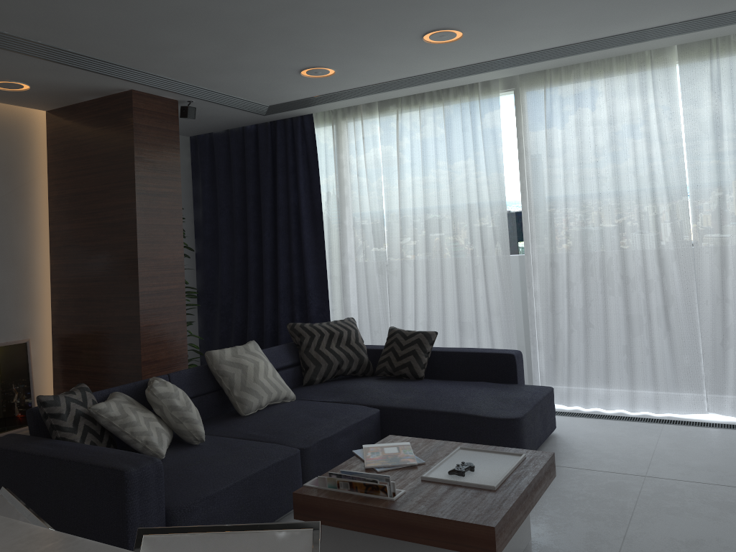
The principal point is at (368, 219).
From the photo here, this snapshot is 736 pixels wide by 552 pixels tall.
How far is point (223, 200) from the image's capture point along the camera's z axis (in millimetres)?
6403

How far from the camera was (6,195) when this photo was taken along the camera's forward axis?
5039 mm

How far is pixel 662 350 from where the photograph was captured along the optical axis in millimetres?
4452

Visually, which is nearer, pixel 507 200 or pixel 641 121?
pixel 641 121

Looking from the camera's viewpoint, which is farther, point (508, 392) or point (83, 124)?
point (83, 124)

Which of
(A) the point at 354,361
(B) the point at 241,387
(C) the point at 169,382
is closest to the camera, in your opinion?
(C) the point at 169,382

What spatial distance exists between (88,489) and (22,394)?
122 inches

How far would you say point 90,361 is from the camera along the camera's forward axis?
491 cm

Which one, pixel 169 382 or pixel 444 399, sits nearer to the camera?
pixel 169 382

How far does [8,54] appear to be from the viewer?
12.6 feet

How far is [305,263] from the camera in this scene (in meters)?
5.88

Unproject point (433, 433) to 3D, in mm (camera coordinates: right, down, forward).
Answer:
(384, 1253, 3709)

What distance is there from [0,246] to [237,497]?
133 inches

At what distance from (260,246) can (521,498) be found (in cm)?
432

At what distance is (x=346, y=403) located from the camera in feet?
13.2

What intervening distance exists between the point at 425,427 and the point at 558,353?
4.96 feet

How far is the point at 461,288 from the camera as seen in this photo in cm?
520

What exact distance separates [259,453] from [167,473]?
44 centimetres

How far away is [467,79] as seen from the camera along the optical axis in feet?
16.3

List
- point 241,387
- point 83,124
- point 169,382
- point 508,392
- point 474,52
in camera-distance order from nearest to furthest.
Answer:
point 169,382 < point 241,387 < point 508,392 < point 474,52 < point 83,124

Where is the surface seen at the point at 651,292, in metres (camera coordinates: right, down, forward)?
(2.00, 0.51, 4.47)

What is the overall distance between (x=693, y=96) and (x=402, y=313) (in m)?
2.77

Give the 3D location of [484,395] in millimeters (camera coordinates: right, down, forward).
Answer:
(719, 1092, 3933)
